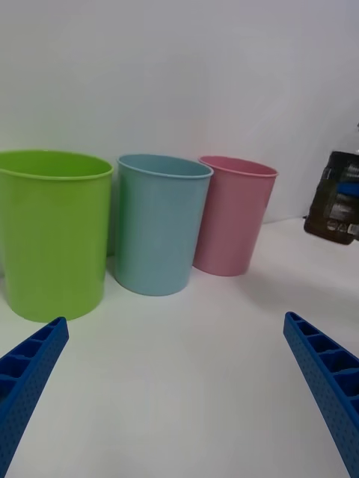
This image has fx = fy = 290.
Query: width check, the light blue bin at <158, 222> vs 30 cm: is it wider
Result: no
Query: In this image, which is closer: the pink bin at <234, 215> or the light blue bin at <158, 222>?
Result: The nearer one is the light blue bin.
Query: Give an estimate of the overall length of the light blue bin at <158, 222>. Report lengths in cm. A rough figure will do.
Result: It measures roughly 27 cm.
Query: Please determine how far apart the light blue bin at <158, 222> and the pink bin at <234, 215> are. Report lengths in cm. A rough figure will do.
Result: The distance is about 18 cm.
